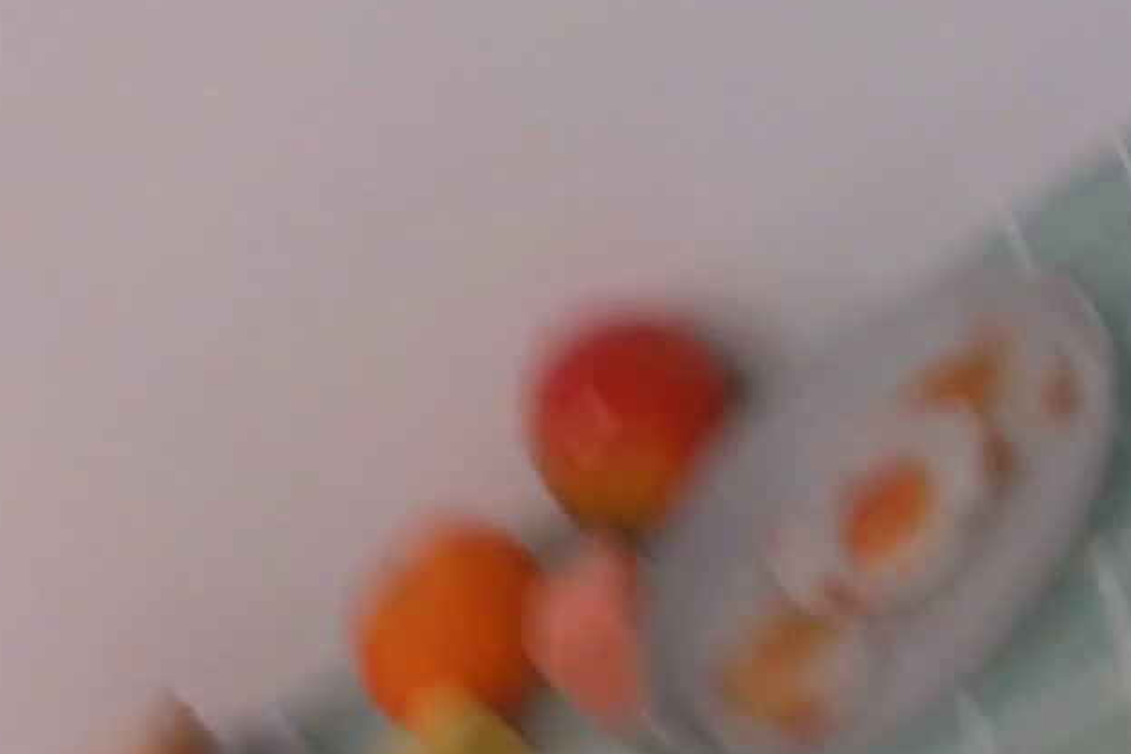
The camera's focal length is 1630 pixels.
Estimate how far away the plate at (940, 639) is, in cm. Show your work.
Physical span ≈ 18.4 cm
Edge pixels: (659, 747), (1094, 312)
Span in the image = √((1094 - 659)² + (747 - 312)²) = 615 px
Distance = focal length · physical span / span in the image = 1630 · 18.4 / 615 = 48.8 cm
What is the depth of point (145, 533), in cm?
68.5
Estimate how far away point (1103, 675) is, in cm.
40.4
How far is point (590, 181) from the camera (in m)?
0.596
